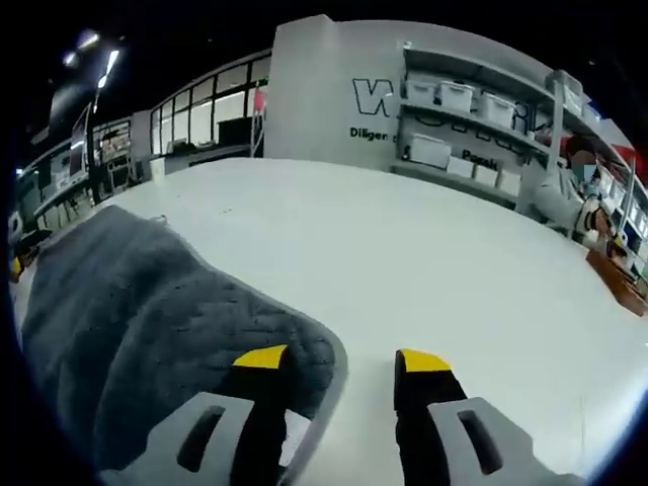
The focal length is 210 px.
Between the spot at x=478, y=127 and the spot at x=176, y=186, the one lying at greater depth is the spot at x=478, y=127.
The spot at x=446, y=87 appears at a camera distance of 114.7cm.
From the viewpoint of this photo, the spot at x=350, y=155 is 235.1cm away.
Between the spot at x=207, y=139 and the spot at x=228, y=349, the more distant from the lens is the spot at x=207, y=139.
